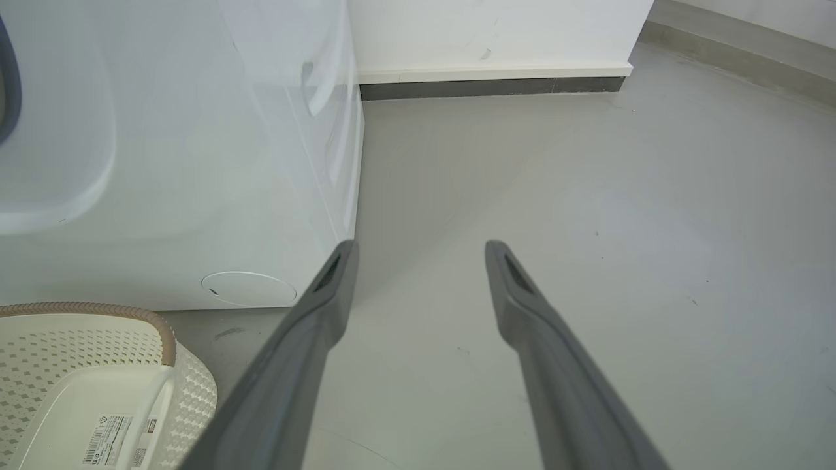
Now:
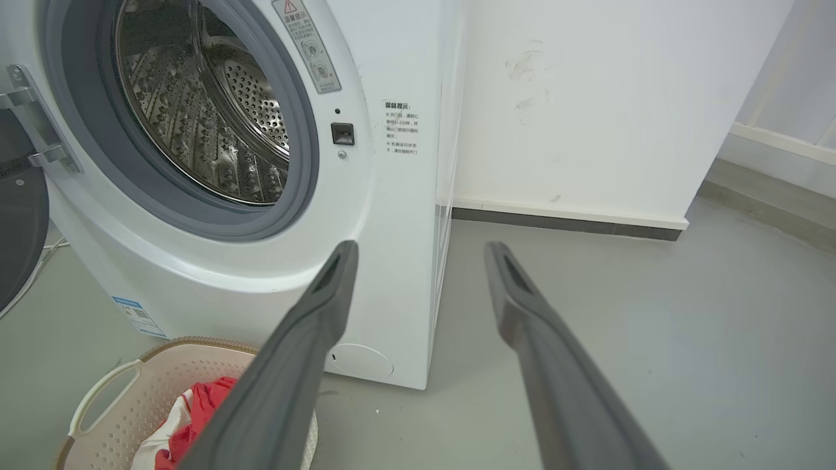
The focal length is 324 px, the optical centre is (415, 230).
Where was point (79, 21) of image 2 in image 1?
out of view
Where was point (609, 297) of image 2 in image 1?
[551, 163]
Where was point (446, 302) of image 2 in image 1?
[366, 200]
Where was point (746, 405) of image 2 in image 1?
[695, 254]
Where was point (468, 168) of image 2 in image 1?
[371, 23]
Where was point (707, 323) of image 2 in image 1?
[653, 175]
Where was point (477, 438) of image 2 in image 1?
[414, 345]
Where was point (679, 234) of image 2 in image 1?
[622, 81]
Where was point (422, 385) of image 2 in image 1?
hidden
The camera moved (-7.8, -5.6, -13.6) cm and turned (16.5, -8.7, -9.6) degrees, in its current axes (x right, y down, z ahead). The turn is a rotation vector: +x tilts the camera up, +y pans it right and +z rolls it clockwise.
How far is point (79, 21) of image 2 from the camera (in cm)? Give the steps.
In image 1: out of view, so can't triangulate
Estimated depth ≈ 33.9 cm
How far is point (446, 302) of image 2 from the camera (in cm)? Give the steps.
In image 1: (366, 200)
Lens distortion: small
Corrected for the turn = (366, 200) rotated by (-16.5, 8.7, 9.6) degrees = (413, 290)
Disparity in x = 413 - 446 = -33 px
Pixels from centre = 413 - 415 = -2 px
Depth = (focal length * move right - pixels from centre * move ahead) / disparity = (324 * (-7.8) - (-2) * (-13.6)) / (-33) = (-2527.2 - 27.2) / (-33) = -2554.4 / (-33) = 77.4 cm
